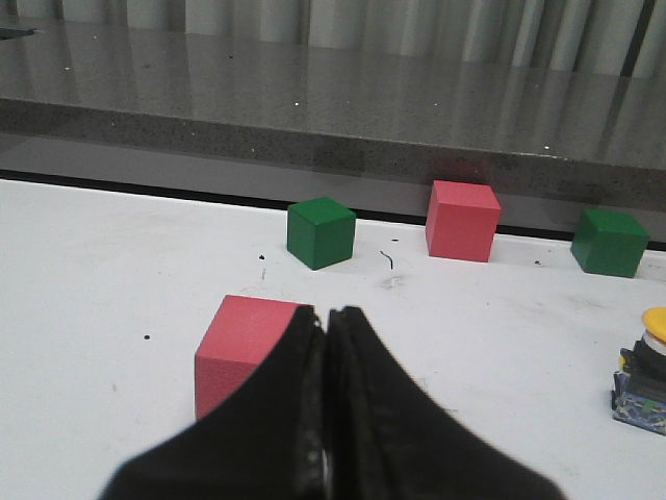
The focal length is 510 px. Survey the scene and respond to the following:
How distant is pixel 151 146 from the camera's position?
57.9cm

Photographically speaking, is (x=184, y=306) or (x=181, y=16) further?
(x=181, y=16)

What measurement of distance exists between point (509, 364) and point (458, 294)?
0.303ft

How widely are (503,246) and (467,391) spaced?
237mm

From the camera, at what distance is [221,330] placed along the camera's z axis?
300mm

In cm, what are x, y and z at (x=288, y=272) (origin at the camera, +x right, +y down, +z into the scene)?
(-4.2, 4.2, 47.6)

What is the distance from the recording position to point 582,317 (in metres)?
0.449

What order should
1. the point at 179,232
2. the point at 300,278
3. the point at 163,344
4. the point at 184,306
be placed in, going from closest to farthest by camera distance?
the point at 163,344 < the point at 184,306 < the point at 300,278 < the point at 179,232

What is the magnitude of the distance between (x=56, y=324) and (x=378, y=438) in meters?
0.387

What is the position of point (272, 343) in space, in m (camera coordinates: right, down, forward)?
(-0.036, 0.067, 0.294)

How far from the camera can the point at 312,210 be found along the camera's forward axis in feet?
1.579

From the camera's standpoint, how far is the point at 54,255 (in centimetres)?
47.0

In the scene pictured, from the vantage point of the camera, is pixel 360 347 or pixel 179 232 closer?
pixel 360 347

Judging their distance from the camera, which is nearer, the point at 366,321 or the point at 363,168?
the point at 366,321

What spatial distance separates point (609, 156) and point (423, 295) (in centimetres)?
26.9

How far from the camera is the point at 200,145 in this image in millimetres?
572

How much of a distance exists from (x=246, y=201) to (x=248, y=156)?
0.190 feet

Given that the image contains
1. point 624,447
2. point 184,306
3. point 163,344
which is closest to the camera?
point 624,447

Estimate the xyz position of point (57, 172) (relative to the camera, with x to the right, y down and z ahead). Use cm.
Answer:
(-32.7, -6.4, 60.9)

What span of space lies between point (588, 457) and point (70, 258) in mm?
439

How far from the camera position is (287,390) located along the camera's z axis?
0.266 feet

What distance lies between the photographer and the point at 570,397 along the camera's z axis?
0.359 m

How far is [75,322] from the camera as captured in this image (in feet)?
1.280
